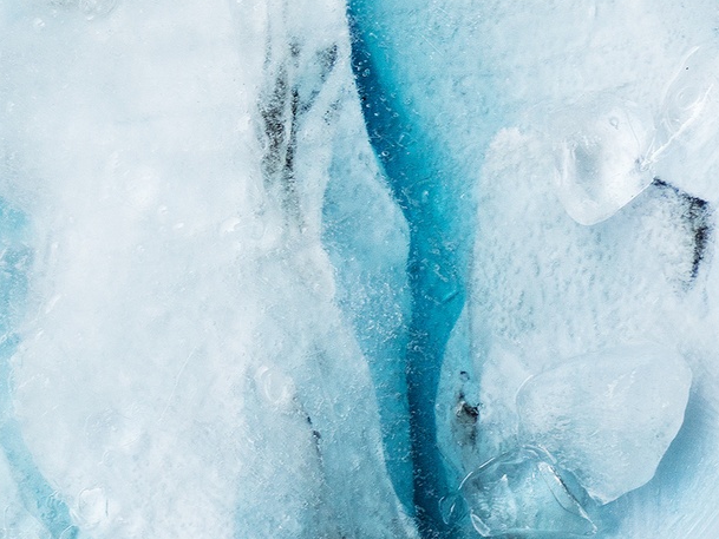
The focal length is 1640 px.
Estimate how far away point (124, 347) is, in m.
1.278
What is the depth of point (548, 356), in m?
1.308
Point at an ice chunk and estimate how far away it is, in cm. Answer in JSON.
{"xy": [608, 414], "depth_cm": 127.2}
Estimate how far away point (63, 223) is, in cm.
128.3
